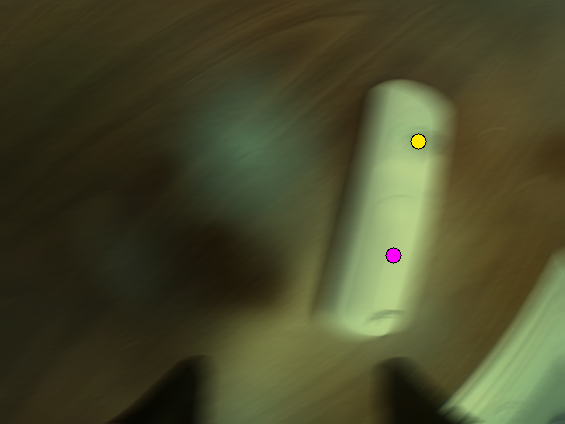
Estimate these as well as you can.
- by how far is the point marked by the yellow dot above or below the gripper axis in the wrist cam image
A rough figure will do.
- up 3 in
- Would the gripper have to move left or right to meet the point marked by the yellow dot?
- right
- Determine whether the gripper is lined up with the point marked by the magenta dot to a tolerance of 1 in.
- no
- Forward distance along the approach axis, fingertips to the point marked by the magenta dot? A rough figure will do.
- 2 in
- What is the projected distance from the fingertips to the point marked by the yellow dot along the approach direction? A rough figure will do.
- 3 in
